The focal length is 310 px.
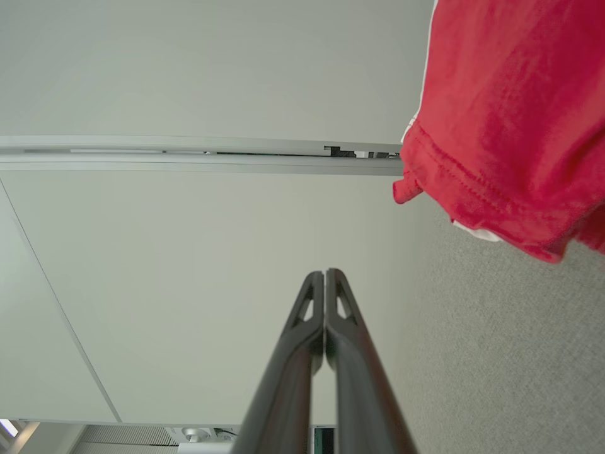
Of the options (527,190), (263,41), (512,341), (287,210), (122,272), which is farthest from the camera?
(122,272)

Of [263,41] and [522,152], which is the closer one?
[522,152]

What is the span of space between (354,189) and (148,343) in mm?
757

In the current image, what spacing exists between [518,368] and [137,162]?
2.543 ft

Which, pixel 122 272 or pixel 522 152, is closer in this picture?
pixel 522 152

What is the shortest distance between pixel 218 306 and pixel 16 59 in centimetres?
68.9

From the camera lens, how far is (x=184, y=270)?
822 mm

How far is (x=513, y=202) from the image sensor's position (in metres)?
0.12

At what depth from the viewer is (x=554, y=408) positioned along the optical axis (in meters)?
0.16

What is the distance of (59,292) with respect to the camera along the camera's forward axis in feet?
2.75

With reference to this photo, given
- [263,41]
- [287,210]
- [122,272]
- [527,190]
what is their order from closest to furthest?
[527,190], [263,41], [287,210], [122,272]

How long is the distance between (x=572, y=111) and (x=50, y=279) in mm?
1049

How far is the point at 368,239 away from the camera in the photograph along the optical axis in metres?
0.75

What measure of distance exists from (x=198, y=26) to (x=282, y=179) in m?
0.32

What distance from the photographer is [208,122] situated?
2.237 ft

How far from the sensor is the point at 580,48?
0.346 ft

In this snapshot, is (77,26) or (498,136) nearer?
(498,136)

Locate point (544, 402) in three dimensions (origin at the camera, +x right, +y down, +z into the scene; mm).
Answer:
(145, 105, 167)

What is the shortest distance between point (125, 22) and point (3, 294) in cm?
75.2

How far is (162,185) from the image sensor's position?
2.425 feet

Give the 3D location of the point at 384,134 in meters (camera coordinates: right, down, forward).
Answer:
(0.172, -0.193, 0.660)

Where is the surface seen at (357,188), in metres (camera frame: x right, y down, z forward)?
(0.124, -0.086, 0.705)

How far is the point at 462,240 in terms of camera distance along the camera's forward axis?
0.30 metres
